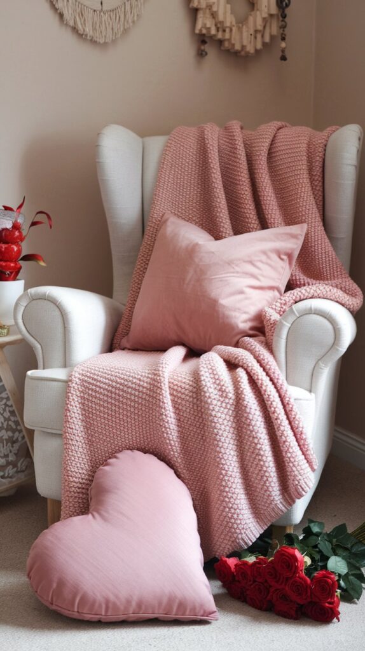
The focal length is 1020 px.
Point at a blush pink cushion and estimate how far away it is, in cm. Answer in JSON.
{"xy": [125, 550], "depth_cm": 223.2}
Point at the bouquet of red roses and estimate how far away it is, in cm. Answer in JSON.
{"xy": [282, 585], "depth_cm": 223.9}
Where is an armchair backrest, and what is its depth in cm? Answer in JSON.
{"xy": [141, 175], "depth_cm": 309.6}
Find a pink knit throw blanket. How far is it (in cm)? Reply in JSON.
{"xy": [219, 385], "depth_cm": 238.1}
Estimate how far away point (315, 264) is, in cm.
284.8
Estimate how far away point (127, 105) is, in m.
3.290
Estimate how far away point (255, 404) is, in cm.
236.2
